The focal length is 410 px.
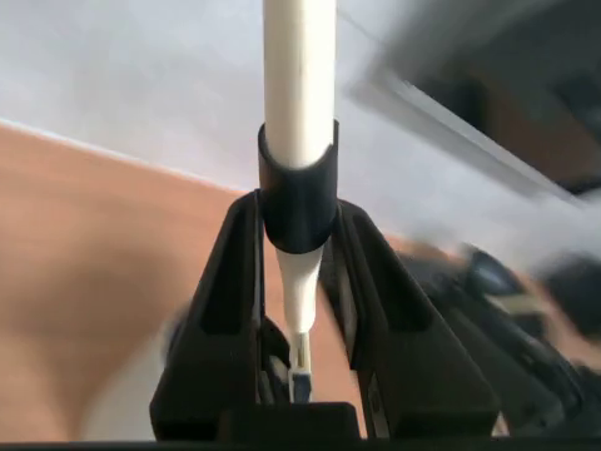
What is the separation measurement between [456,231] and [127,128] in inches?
44.22

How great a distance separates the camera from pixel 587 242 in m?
1.528

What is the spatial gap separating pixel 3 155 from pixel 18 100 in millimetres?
99

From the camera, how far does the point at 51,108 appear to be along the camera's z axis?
0.633 m

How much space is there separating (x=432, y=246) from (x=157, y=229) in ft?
3.518

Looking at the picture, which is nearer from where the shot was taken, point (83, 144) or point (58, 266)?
point (58, 266)

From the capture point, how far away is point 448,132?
99.1 centimetres

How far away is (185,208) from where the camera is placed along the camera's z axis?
2.491 ft

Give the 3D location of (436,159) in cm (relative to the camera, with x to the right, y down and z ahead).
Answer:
(34.5, -16.8, 107.7)

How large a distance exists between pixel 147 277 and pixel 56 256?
12.8cm

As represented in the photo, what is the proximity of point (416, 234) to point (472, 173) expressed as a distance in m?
0.298

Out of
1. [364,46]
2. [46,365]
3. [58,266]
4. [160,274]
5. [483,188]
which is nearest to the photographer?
[46,365]

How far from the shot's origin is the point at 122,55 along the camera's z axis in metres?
0.601

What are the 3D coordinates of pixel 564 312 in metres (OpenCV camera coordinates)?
(0.971, 0.323, 1.574)

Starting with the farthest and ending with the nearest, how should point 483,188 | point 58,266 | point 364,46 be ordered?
1. point 483,188
2. point 364,46
3. point 58,266

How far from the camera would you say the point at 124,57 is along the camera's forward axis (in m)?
0.604

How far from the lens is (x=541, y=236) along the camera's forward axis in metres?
1.374

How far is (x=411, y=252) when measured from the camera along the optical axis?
1325 millimetres

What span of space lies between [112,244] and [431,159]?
80.3 centimetres

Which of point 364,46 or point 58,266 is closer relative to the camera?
point 58,266

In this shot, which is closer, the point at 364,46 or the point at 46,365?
the point at 46,365

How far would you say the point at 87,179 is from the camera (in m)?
0.648

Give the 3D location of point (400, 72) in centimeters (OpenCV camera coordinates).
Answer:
(18.7, -29.1, 79.3)
